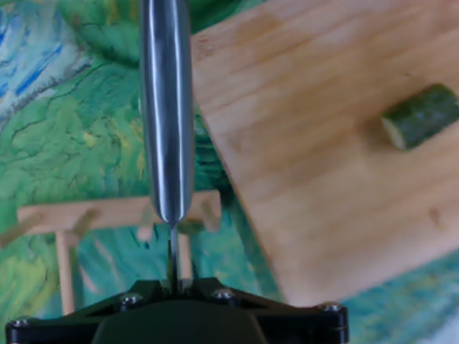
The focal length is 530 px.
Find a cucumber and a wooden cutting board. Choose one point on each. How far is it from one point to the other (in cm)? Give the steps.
Cucumber: at (423, 116), depth ≈ 38.7 cm
Wooden cutting board: at (428, 14), depth ≈ 39.8 cm
Difference across the image ≈ 7.8 cm
Depth difference = 39.8 − 38.7 = 1.1 cm
Total distance = √(difference across the image² + depth difference²) = √(7.8² + 1.1²) = 7.9 cm
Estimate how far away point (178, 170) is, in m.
0.161
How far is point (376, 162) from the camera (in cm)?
40.7
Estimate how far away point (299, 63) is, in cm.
39.8
